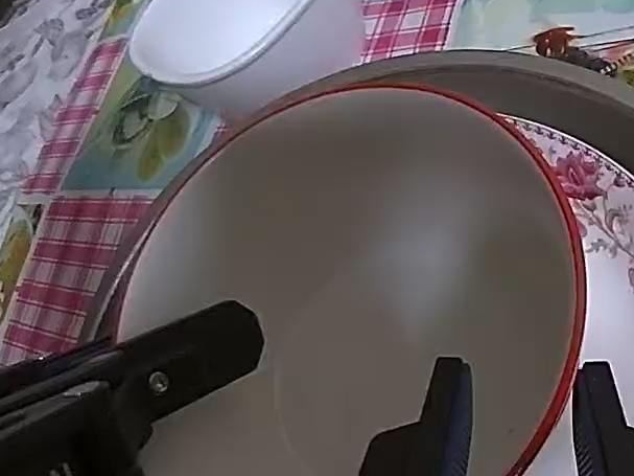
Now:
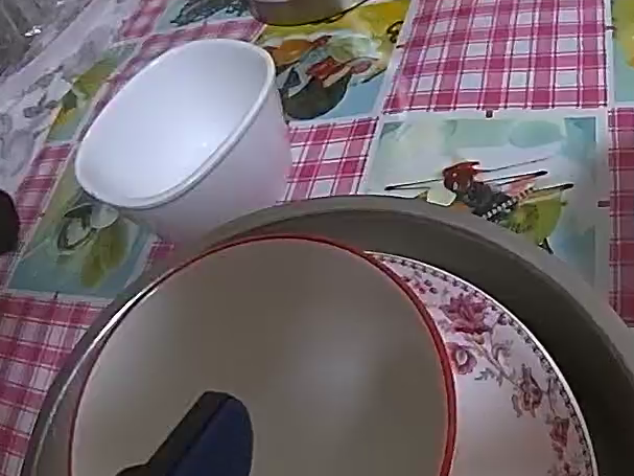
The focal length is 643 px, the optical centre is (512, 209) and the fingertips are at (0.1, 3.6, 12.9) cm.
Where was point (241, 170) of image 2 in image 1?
[312, 40]
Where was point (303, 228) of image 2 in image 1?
[390, 79]
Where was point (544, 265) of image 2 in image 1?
out of view
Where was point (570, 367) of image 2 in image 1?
out of view
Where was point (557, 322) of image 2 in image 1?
out of view
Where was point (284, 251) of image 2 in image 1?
[372, 101]
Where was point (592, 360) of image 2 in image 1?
out of view
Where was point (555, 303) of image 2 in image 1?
out of view
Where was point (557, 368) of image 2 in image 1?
out of view
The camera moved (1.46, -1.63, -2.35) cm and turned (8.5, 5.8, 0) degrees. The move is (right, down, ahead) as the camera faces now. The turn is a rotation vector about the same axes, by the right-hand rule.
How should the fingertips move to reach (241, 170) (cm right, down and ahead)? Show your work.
Same point in image 1: (312, 40)
Lens distortion: too large to triangulate
Estimated depth: about 28.0 cm
Right of the camera: about -12.6 cm
Down from the camera: about -1.8 cm
Offset = (right, down, depth) - fingertips = (-12.6, -1.8, 28.0) - (0.1, 3.6, 12.9) = (-12.7, -5.4, 15.1) cm
Between the fingers? no
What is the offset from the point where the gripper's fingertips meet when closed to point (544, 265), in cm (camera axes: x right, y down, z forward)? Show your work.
Same point in image 1: out of view, so can't triangulate
Estimated depth: about 20.5 cm
Right of the camera = (x - centre x) * depth / focal length = (544 - 512) * 20.5 / 643 = 1.0 cm
Down from the camera = (y - centre y) * depth / focal length = (265 - 209) * 20.5 / 643 = 1.8 cm
Offset = (right, down, depth) - fingertips = (1.0, 1.8, 20.5) - (0.1, 3.6, 12.9) = (0.9, -1.8, 7.6) cm
Between the fingers? no
